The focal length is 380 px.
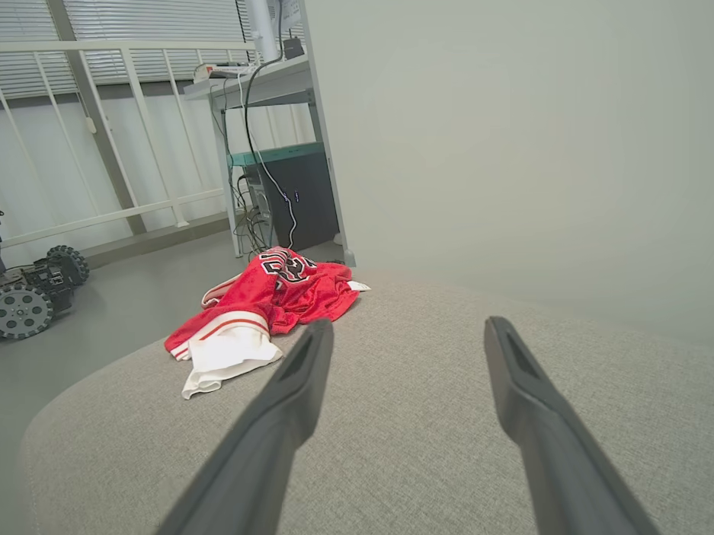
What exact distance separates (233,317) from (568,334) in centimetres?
35.4

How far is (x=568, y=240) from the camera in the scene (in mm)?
641

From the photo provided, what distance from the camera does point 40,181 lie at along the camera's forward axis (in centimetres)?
189.8

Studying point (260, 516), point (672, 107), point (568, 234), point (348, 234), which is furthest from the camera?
point (348, 234)

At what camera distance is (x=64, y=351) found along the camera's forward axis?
1286mm

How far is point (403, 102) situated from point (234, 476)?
86.3cm

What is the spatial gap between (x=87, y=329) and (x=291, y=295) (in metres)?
1.319

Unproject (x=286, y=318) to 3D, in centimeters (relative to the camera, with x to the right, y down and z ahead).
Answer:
(-8.2, 6.1, 45.0)

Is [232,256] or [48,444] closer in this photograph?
[48,444]

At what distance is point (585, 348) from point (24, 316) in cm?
163.6

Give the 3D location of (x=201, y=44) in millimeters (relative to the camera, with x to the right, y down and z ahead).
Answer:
(-810, -1168, 2133)

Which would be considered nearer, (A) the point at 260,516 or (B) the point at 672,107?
(A) the point at 260,516

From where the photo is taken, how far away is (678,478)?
18.6 centimetres

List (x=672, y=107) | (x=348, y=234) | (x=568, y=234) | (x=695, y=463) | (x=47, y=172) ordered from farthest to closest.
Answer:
(x=47, y=172) > (x=348, y=234) > (x=568, y=234) > (x=672, y=107) > (x=695, y=463)

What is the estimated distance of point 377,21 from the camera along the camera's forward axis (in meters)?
0.807

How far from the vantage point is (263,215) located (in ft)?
6.161

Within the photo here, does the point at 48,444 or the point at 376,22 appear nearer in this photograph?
the point at 48,444

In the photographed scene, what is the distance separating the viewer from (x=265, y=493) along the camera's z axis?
0.063m

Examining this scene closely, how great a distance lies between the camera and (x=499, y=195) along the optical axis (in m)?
0.718

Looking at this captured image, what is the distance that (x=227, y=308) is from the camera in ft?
1.424

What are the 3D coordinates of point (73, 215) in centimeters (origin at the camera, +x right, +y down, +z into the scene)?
(-139.6, -25.1, 201.4)

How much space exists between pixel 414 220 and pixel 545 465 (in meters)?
0.875

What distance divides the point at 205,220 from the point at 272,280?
7.384 ft
